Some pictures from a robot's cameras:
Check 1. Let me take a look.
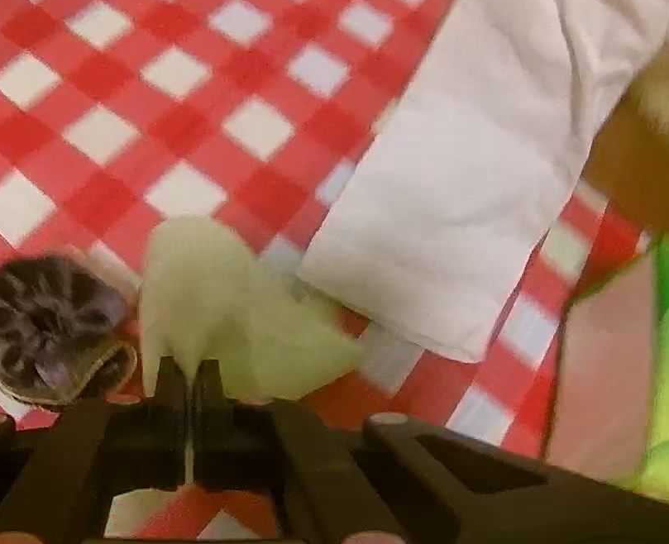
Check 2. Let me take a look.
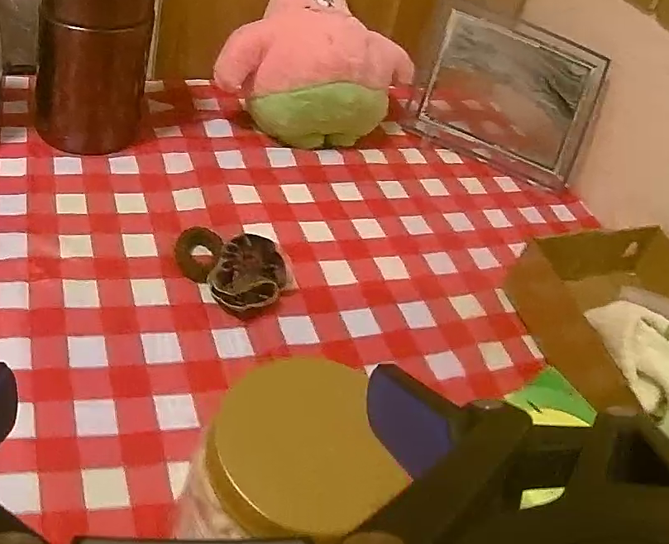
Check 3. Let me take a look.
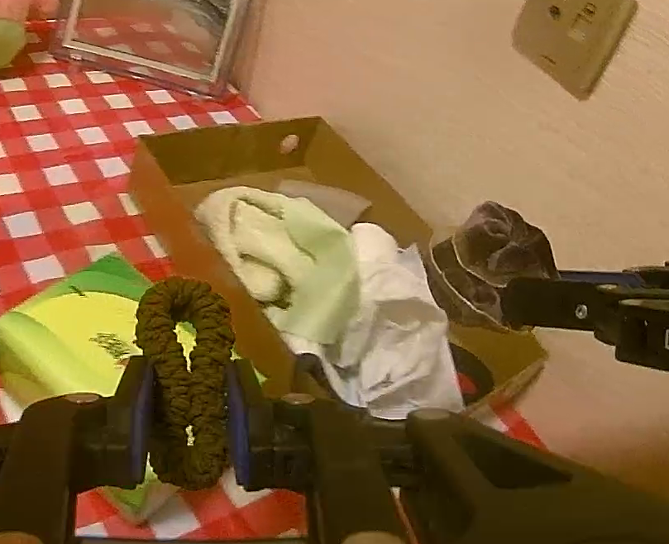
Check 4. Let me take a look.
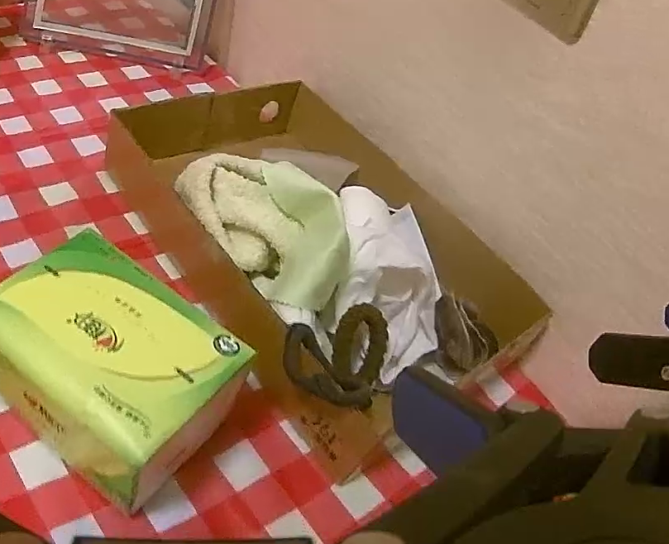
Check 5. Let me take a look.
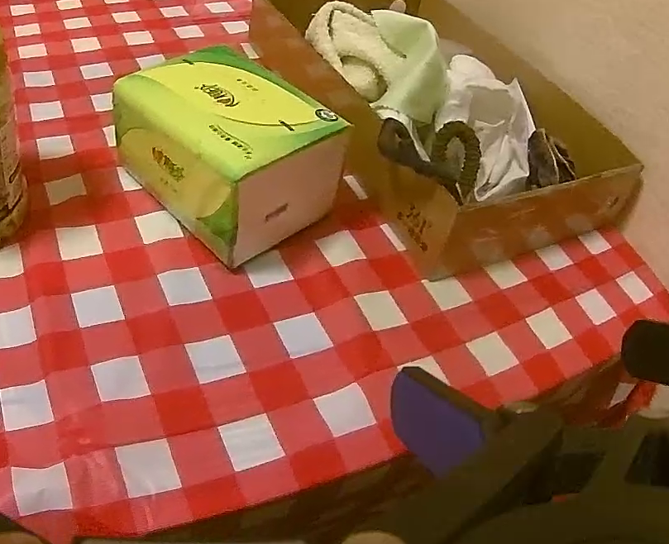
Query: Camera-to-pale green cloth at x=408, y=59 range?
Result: Around 435mm.
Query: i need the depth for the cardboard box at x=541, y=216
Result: It's roughly 421mm from the lens.
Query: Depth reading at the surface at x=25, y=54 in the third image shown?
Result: Maybe 625mm.
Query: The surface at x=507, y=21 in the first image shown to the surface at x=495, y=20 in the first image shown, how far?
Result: Straight line: 6mm.
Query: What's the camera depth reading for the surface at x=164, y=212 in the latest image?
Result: I'd say 404mm.
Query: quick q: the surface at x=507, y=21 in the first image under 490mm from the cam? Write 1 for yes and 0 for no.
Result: 1
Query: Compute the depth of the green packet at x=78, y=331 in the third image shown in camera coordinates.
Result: 316mm, roughly.
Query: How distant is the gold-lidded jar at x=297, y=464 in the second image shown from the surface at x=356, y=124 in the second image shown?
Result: approx 458mm
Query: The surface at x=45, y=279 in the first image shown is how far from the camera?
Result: That's 200mm.
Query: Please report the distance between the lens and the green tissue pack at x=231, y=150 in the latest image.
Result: The depth is 332mm.
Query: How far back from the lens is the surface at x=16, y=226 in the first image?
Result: 237mm or so.
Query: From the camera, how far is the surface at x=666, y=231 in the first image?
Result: I'd estimate 318mm.
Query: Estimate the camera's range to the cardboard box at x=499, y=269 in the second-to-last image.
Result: That's 493mm.
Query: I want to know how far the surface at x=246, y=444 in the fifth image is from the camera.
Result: Maybe 304mm.
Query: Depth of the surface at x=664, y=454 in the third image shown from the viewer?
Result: Somewhere near 426mm.
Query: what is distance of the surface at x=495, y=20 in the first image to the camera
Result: 236mm, roughly.
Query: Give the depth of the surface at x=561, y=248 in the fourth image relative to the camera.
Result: Its depth is about 461mm.
